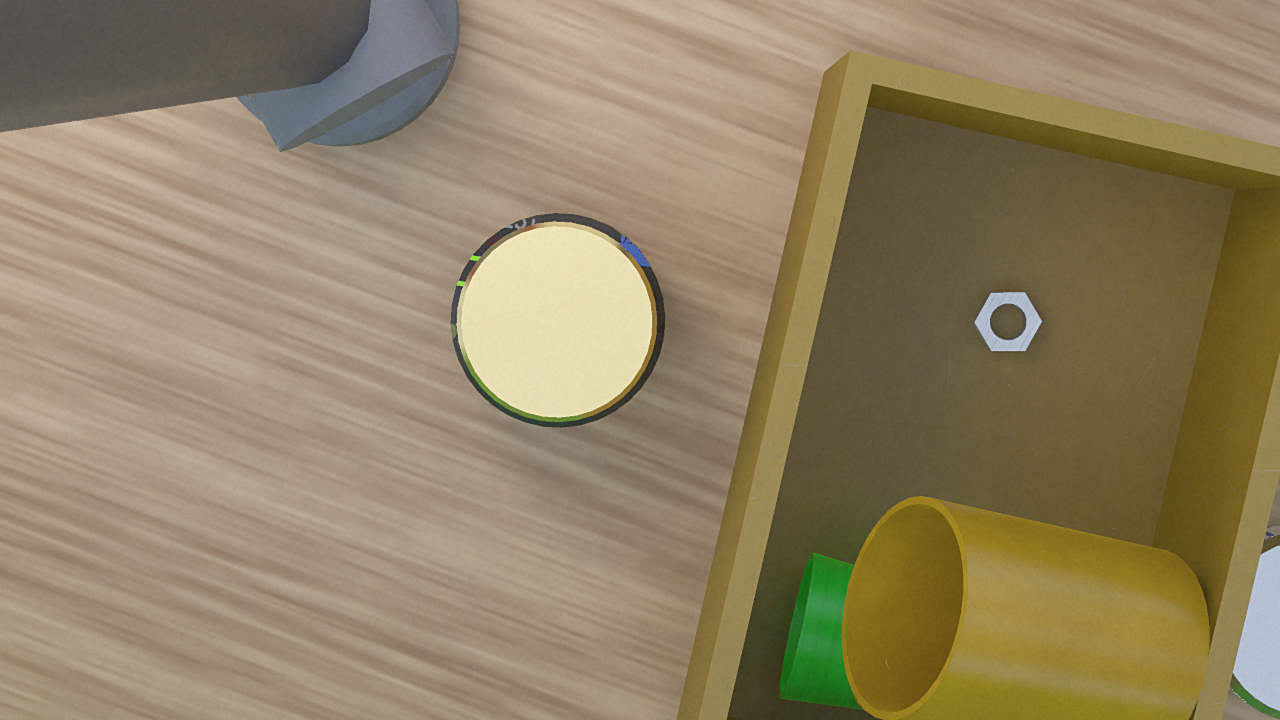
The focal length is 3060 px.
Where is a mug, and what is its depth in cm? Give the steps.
Position in the image: (1018, 621)
Edge pixels: (844, 608), (1206, 608)
Size in pixels = 1206 − 844 = 362 px
True size ≈ 14.2 cm
Depth = focal length × true size ÷ size in pixels = 3060 × 14.2 ÷ 362 = 120.0 cm
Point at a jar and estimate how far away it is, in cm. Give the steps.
Position in the image: (558, 320)
Edge pixels: (558, 213), (558, 427)
Size in pixels = 427 − 213 = 214 px
True size ≈ 8.8 cm
Depth = focal length × true size ÷ size in pixels = 3060 × 8.8 ÷ 214 = 125.8 cm
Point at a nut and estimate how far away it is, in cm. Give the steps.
Position in the image: (1026, 327)
Edge pixels: (971, 321), (1041, 321)
Size in pixels = 1041 − 971 = 70 px
True size ≈ 3.1 cm
Depth = focal length × true size ÷ size in pixels = 3060 × 3.1 ÷ 70 = 135.5 cm
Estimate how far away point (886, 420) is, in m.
1.36
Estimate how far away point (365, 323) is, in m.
1.36
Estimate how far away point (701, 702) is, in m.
1.20
